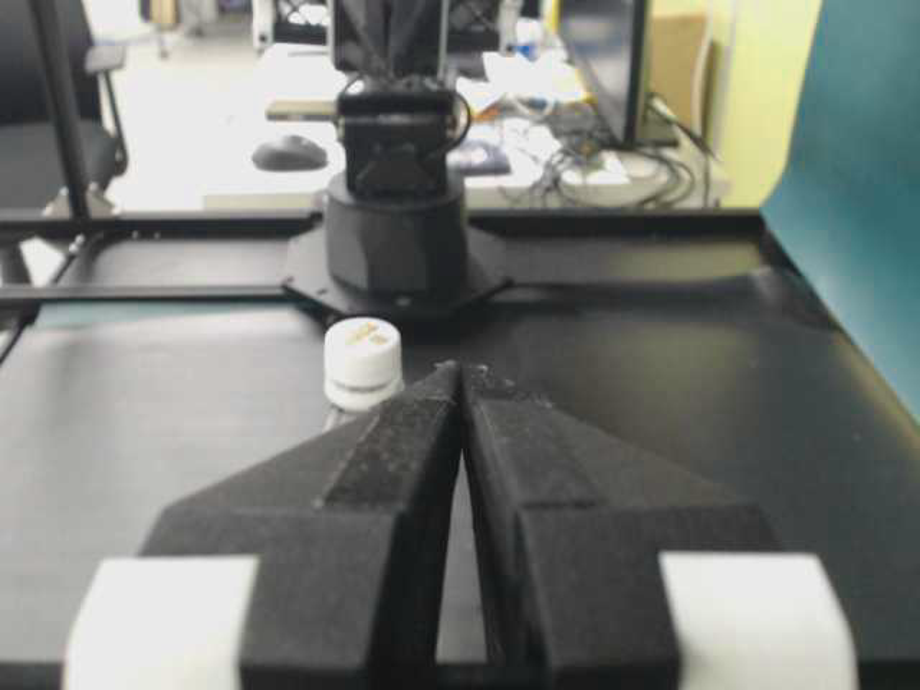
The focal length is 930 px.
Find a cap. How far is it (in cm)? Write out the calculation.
Pixel: (362, 361)
Edges: (324, 367), (402, 364)
Apparent size = √((402 - 324)² + (367 - 364)²) = 78 px
Physical size ≈ 3.2 cm
Depth = focal length × physical size / apparent size = 930 × 3.2 / 78 = 38.2 cm
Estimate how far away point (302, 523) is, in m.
0.086
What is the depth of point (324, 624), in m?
0.078
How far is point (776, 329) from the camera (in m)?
0.825
